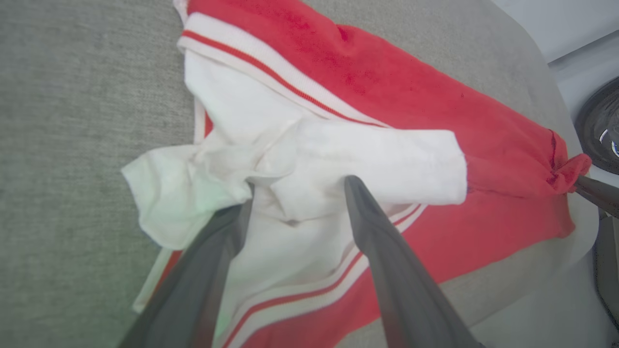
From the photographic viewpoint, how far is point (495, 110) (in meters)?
0.227

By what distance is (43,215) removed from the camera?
0.080m

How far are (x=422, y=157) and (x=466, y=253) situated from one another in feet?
0.402

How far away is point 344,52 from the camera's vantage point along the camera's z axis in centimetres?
14.4

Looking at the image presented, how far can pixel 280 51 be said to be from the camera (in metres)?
0.124

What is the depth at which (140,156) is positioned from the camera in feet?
0.316

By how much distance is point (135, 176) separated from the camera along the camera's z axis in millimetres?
92

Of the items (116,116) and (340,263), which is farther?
(340,263)

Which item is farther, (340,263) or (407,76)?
(407,76)

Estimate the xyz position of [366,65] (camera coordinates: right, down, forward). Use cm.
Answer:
(3.9, -6.5, 15.6)

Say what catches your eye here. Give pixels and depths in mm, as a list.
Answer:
- white sleeve (376,165): 119 mm

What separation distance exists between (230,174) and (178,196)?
0.071 ft

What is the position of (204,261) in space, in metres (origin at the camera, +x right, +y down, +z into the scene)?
(-0.029, 0.027, 0.066)

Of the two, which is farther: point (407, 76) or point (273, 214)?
point (407, 76)

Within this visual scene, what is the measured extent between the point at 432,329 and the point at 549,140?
0.359 m

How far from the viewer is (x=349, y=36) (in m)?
0.152

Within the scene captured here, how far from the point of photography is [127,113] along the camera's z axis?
0.097 meters

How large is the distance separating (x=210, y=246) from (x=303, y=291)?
0.064 m
